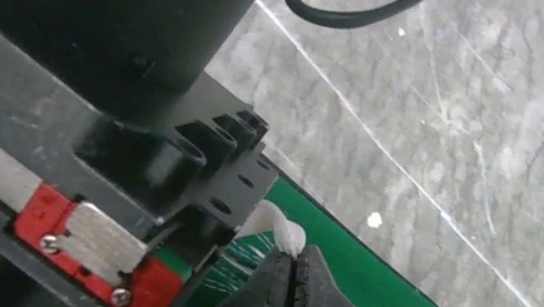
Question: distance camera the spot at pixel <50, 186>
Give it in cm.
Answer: 6.5 centimeters

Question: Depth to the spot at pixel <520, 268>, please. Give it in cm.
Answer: 23.9 centimeters

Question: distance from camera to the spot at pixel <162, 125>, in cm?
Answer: 7.0 centimeters

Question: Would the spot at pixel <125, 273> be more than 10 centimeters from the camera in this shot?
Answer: no

